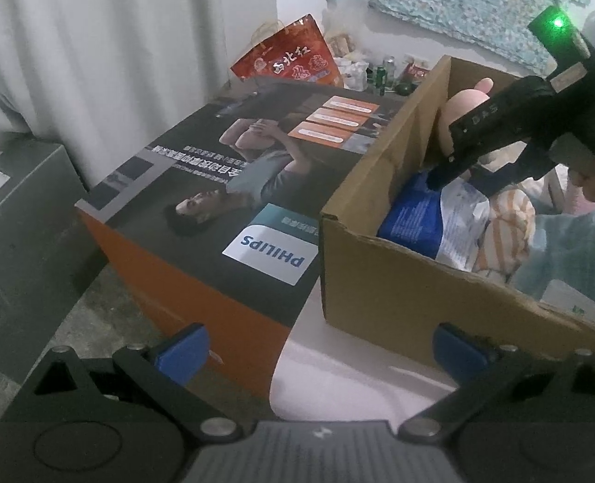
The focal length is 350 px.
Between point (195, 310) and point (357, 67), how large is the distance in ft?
4.811

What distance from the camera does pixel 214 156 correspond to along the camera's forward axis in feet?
1.789

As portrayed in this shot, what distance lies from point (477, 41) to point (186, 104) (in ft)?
4.693

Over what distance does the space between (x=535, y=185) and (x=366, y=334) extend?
0.262m

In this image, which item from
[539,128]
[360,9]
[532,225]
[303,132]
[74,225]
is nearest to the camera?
[539,128]

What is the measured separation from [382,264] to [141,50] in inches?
51.53

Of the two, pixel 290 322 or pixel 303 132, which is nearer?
pixel 290 322

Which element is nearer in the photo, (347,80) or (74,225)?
(74,225)

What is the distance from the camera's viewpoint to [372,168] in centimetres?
22.8

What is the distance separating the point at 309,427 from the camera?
60mm

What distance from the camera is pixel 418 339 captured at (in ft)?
0.747

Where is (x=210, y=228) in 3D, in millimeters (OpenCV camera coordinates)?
(-111, -16, 433)

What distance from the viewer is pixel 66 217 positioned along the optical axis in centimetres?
81.4

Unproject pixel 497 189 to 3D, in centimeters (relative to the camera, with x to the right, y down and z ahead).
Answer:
(19.7, -5.3, 30.1)

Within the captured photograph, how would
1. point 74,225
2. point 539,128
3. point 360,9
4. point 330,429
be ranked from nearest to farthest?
point 330,429
point 539,128
point 74,225
point 360,9

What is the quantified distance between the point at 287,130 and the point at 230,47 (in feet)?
3.417

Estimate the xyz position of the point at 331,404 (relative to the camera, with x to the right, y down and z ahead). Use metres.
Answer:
(0.024, 0.124, 0.244)

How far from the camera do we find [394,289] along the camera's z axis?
20.5cm

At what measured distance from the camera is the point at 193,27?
4.113 ft

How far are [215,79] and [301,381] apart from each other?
59.51 inches

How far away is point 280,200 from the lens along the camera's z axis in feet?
1.493

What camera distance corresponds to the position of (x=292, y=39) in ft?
4.040

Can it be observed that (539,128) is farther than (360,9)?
No
